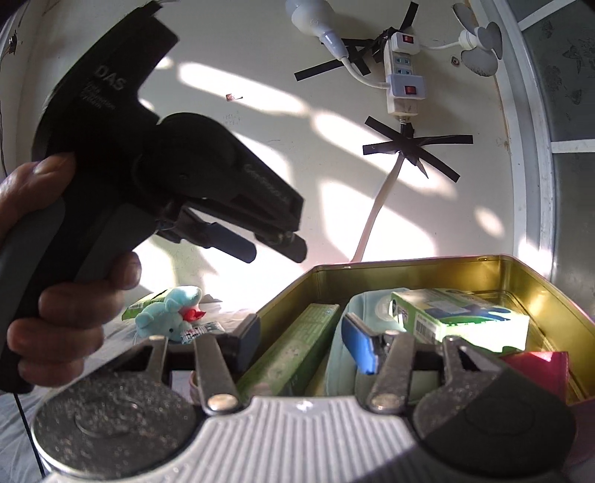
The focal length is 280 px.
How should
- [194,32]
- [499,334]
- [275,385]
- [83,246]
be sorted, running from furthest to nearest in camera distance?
[194,32], [275,385], [499,334], [83,246]

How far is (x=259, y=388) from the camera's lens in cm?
19.7

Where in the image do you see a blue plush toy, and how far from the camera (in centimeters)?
(175, 316), 34.0 centimeters

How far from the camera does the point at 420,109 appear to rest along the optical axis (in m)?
0.428

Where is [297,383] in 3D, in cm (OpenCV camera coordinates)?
(-0.6, 10.6, 21.5)

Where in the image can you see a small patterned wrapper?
[203, 331]

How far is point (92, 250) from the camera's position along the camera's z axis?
8.8 centimetres

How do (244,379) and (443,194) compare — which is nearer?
(244,379)

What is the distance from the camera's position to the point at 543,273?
1.389ft

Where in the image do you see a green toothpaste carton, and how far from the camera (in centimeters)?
(294, 353), 24.5 centimeters

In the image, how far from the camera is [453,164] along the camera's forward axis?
450 millimetres

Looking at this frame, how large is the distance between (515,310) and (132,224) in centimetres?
39.9

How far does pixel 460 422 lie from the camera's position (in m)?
0.045

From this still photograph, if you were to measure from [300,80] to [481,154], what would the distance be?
37.6 cm

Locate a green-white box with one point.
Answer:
(461,316)

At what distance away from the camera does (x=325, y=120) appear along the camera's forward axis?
44.2 cm

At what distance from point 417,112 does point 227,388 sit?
49.5 cm

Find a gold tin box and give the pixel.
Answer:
[558, 297]

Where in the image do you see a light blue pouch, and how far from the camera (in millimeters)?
(368, 301), 327 millimeters

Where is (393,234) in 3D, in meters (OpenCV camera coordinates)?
(0.161, -0.041, 0.486)

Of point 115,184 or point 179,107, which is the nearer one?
point 115,184

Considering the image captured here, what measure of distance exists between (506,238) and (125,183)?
0.632 meters

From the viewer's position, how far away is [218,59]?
41.3 cm
